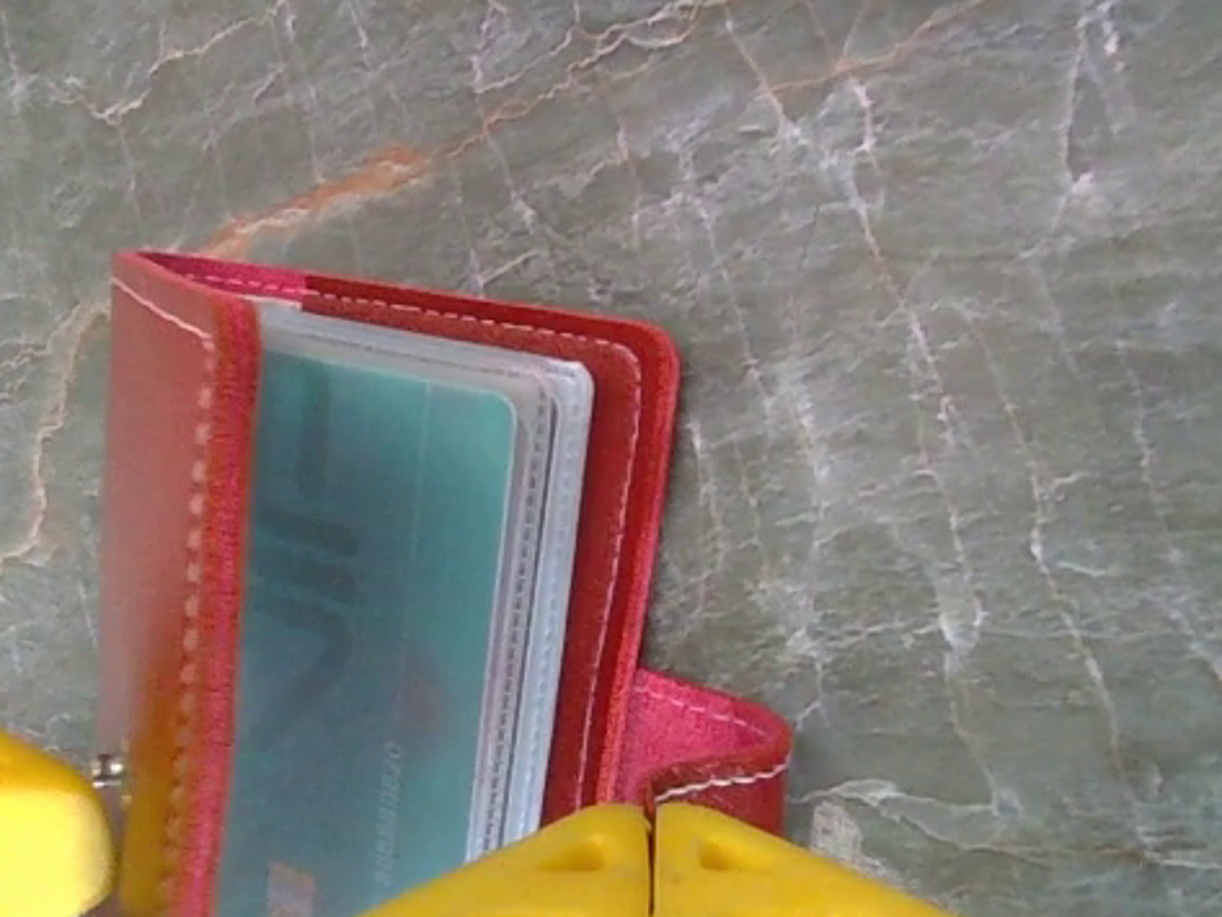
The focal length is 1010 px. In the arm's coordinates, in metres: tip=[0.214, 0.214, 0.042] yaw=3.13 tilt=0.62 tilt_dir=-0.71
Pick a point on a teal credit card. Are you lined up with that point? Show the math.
Teal credit card: pixel (368, 644)
Spot straight below the gripper: (757, 780)
Gap right in the image ≈ -0.045 m
Gap up in the image ≈ 0.013 m
Image right, in the arm's axes = (cos(yaw), sin(yaw)) = (cos(3.13), sin(3.13)) = (-1.000, 0.012)
Image up, in the arm's axes = (-sin(yaw), cos(yaw)) = (-0.012, -1.000)
Move = gap right × image right + gap up × image up = -0.045 × (-1.000, 0.012) + 0.013 × (-0.012, -1.000) = (0.045, -0.014) m
New position = tip + move = (0.214, 0.214) + (0.045, -0.014) = (0.259, 0.200) m
Length of the move = √(0.045² + (-0.014)²) = 0.047 m
Lined up (within 0.02 m)? 0.047 ≥ 0.02, so no
